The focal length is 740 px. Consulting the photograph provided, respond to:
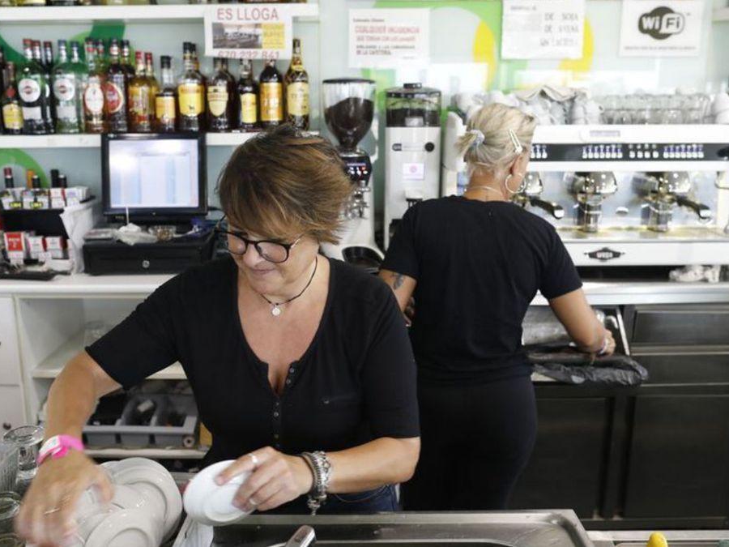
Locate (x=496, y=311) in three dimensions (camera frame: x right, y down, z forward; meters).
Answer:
(0.35, 0.10, 1.99)

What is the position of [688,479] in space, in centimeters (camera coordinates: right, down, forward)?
(123, 78, 285)

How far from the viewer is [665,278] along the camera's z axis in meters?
2.82

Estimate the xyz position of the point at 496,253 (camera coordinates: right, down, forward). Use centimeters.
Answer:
(35, -5, 194)

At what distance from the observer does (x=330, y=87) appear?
2.90m

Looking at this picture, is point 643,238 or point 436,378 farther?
point 643,238

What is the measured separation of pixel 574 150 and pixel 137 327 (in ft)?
5.94

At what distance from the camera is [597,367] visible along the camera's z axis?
2560 millimetres

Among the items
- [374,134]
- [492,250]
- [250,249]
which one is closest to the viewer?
[250,249]

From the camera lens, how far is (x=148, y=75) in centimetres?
300

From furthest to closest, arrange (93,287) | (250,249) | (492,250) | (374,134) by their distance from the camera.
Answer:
(374,134) → (93,287) → (492,250) → (250,249)

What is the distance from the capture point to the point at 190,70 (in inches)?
116

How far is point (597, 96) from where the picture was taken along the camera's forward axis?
10.4 ft

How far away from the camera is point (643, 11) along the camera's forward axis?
3133mm

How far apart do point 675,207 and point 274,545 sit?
232 centimetres

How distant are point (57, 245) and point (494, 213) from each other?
5.98 feet

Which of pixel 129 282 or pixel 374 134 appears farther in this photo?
pixel 374 134

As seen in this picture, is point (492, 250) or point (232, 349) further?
point (492, 250)

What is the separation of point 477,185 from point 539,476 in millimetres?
1314

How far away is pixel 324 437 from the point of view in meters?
1.48

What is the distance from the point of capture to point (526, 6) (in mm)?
3122

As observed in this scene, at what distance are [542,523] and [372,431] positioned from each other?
0.39m

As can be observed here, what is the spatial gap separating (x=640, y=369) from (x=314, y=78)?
1.76 m
